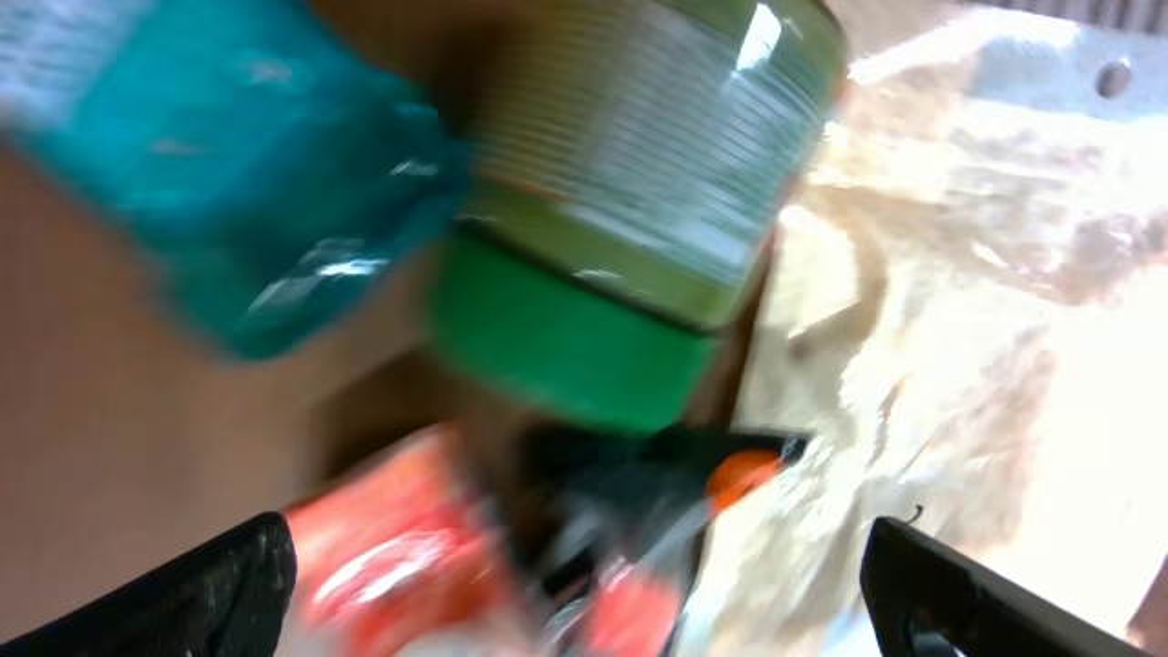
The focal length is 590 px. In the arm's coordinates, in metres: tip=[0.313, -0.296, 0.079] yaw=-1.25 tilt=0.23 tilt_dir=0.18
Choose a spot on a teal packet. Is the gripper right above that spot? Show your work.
Teal packet: at (219, 165)
Going straight down, the gripper lands at: (570, 385)
Offset right in the picture ≈ -0.082 m
Offset up in the picture ≈ 0.063 m
Picture right, in the arm's axes = (cos(yaw), sin(yaw)) = (cos(-1.25), sin(-1.25)) = (0.315, -0.949)
Picture up, in the arm's axes = (-sin(yaw), cos(yaw)) = (0.949, 0.315)
Move = offset right × picture right + offset up × picture up = -0.082 × (0.315, -0.949) + 0.063 × (0.949, 0.315) = (0.034, 0.098) m
Goal = tip + move = (0.313, -0.296) + (0.034, 0.098) = (0.347, -0.198) m
Distance to move = √(0.034² + 0.098²) = 0.104 m
Lined up (within 0.02 m)? 0.104 ≥ 0.02, so no
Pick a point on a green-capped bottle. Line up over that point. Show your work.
Green-capped bottle: at (630, 218)
Going straight down, the gripper lands at: (570, 385)
Offset right in the picture ≈ 0.012 m
Offset up in the picture ≈ 0.051 m
Picture right, in the arm's axes = (cos(yaw), sin(yaw)) = (cos(-1.25), sin(-1.25)) = (0.315, -0.949)
Picture up, in the arm's axes = (-sin(yaw), cos(yaw)) = (0.949, 0.315)
Move = offset right × picture right + offset up × picture up = 0.012 × (0.315, -0.949) + 0.051 × (0.949, 0.315) = (0.052, 0.005) m
Goal = tip + move = (0.313, -0.296) + (0.052, 0.005) = (0.365, -0.291) m
Distance to move = √(0.052² + 0.005²) = 0.052 m
Lined up already (within 0.02 m)? 0.052 ≥ 0.02, so no
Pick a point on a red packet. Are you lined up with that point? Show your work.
Red packet: at (393, 546)
Going straight down, the gripper lands at: (570, 385)
Offset right in the picture ≈ -0.048 m
Offset up in the picture ≈ -0.036 m
Picture right, in the arm's axes = (cos(yaw), sin(yaw)) = (cos(-1.25), sin(-1.25)) = (0.315, -0.949)
Picture up, in the arm's axes = (-sin(yaw), cos(yaw)) = (0.949, 0.315)
Move = offset right × picture right + offset up × picture up = -0.048 × (0.315, -0.949) + (-0.036) × (0.949, 0.315) = (-0.049, 0.034) m
Goal = tip + move = (0.313, -0.296) + (-0.049, 0.034) = (0.264, -0.262) m
Distance to move = √((-0.049)² + 0.034²) = 0.060 m
Lined up (within 0.02 m)? 0.060 ≥ 0.02, so no
